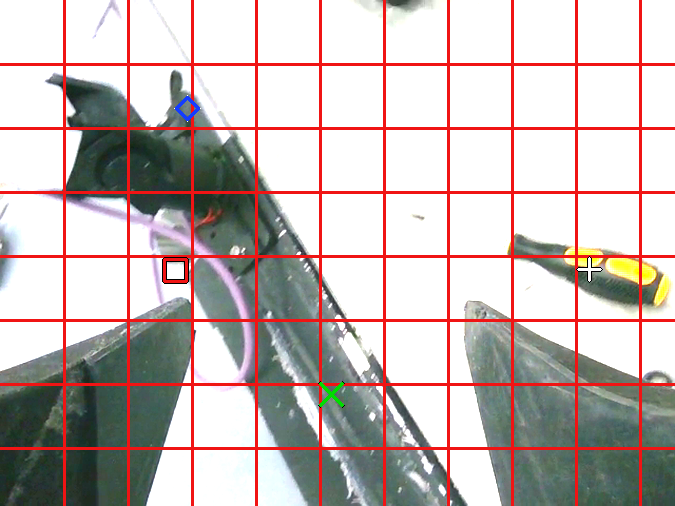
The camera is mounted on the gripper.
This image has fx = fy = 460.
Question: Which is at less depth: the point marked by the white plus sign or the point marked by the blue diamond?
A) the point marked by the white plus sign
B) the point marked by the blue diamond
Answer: A

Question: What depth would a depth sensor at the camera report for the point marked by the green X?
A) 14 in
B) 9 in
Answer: A

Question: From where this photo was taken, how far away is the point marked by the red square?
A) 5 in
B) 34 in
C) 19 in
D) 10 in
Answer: C

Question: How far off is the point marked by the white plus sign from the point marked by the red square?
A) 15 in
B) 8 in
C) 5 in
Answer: A

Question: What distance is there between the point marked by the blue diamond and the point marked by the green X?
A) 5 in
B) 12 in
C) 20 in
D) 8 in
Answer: B

